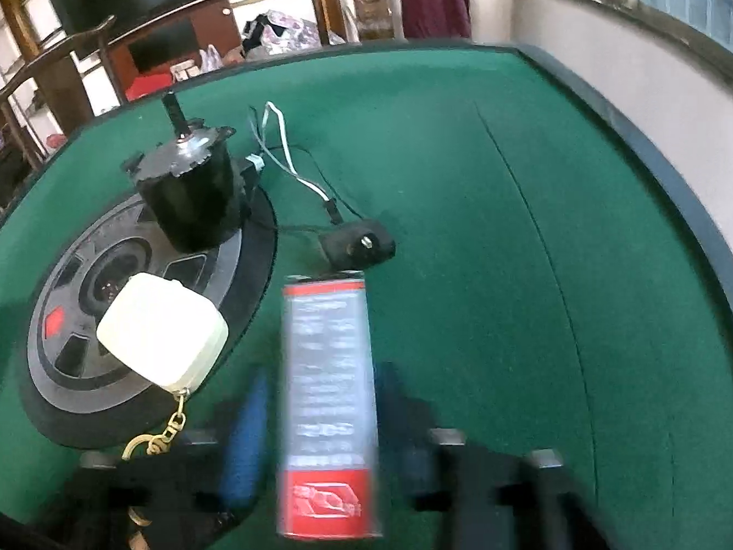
On screen, is the gold keychain positioned down or up compared with the black plug?
=> down
What horizontal direction, left or right, takes the black plug to the gold keychain in this picture?
=> left
Horizontal direction for moving the black plug to the black motor? (left/right)
=> left
Does the black plug measure more than 2 centimeters in width?
=> yes
Tell me whether the gold keychain needs to go down or up in the image to reach the black motor.
=> up
